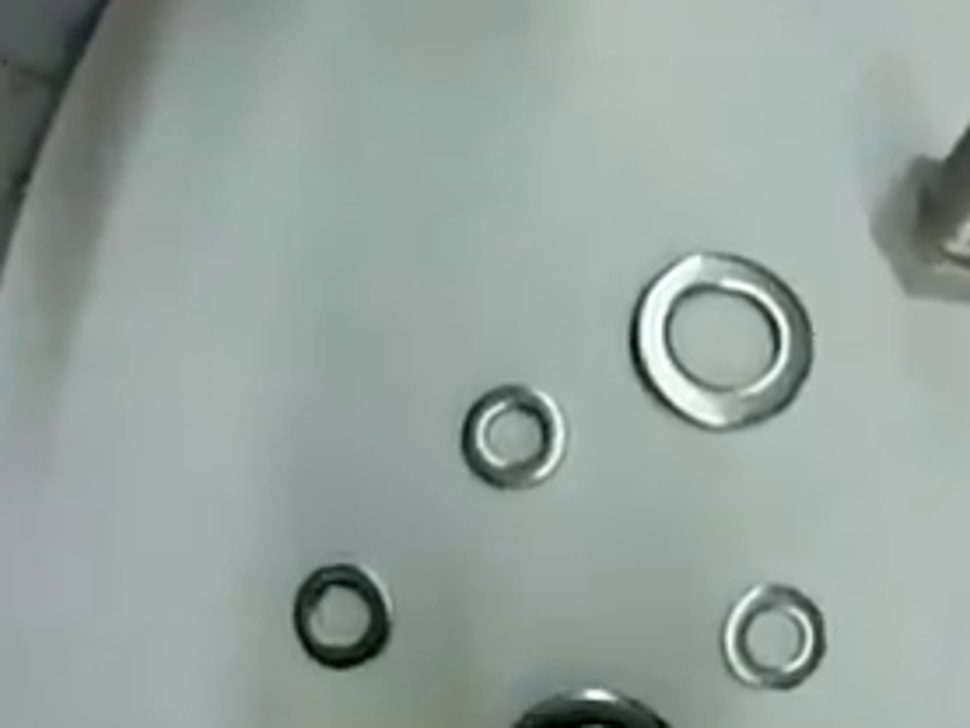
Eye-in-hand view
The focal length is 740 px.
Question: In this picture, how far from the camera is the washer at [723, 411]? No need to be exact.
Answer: 0.14 m.

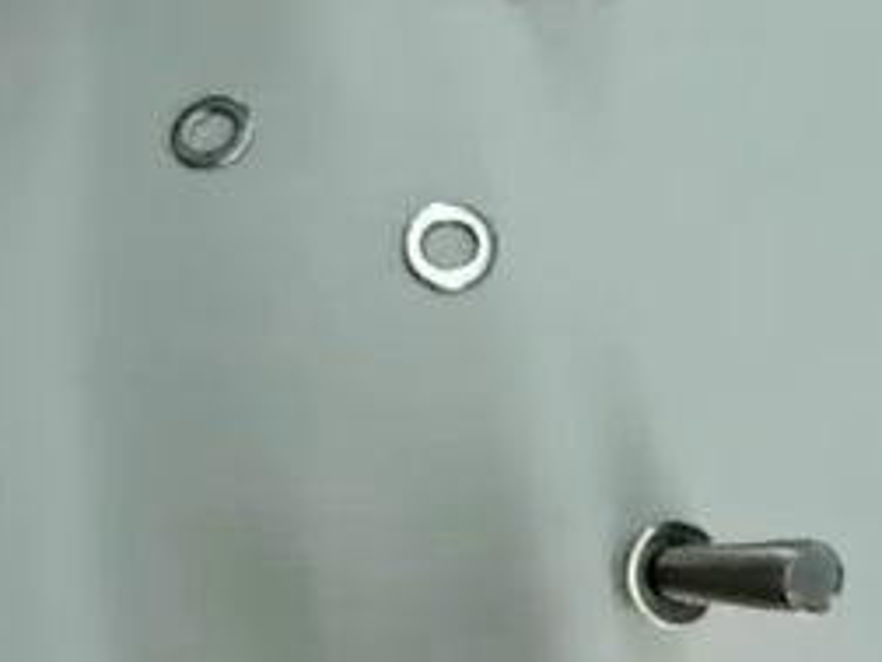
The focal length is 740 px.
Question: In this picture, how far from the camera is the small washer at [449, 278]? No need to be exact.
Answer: 0.15 m.

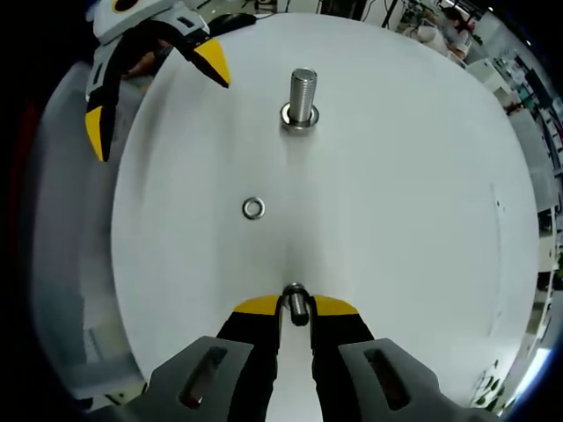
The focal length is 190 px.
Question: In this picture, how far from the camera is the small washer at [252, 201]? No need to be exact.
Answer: 0.16 m.

